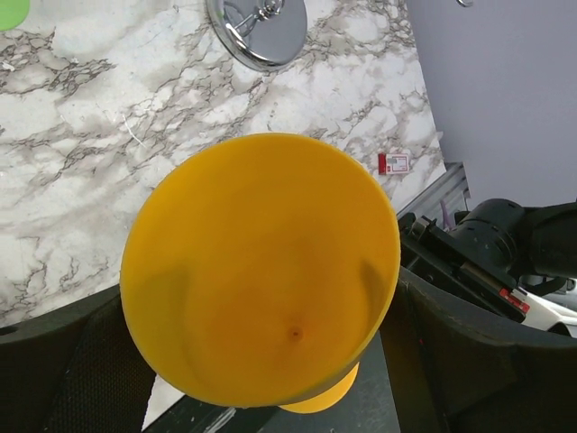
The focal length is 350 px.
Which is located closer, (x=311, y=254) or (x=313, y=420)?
(x=311, y=254)

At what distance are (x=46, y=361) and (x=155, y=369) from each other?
0.030 meters

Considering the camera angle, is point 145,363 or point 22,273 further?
point 22,273

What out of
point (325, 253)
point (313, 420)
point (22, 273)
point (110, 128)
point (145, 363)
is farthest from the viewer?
point (313, 420)

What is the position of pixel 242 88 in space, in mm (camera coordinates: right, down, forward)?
(-64, -174, 464)

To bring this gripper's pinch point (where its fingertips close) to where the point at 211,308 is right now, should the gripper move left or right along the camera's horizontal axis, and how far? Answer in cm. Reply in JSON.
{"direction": "left", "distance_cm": 2.5}

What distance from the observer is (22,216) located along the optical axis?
33.1 centimetres

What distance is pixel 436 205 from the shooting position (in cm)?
75.2

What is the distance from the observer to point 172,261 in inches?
4.87

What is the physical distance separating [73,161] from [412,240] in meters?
0.332

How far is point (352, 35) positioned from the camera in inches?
22.79

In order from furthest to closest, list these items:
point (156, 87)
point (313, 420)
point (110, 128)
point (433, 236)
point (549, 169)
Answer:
point (549, 169), point (313, 420), point (156, 87), point (110, 128), point (433, 236)

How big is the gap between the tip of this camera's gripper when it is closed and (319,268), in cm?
2.0

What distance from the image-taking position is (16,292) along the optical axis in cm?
33.2

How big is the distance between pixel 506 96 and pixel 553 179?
0.614ft

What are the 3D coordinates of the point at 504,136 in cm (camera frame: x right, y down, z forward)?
(42.4, -16.9, 69.9)

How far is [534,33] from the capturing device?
58.4cm

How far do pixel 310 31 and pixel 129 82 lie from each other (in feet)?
0.933

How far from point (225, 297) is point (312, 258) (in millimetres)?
40

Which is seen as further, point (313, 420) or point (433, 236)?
point (313, 420)

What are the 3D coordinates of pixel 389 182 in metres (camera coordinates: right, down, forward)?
(0.183, -0.072, 0.660)

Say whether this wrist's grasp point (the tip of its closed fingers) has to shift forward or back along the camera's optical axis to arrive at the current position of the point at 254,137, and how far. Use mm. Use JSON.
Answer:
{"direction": "back", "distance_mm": 29}

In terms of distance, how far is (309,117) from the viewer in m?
0.534

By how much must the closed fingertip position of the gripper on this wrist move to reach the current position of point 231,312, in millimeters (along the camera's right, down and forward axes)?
(-18, 20, -2)

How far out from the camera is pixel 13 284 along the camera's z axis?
0.330 m

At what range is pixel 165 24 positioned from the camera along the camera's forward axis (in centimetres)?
39.9

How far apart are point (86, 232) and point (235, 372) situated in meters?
0.309
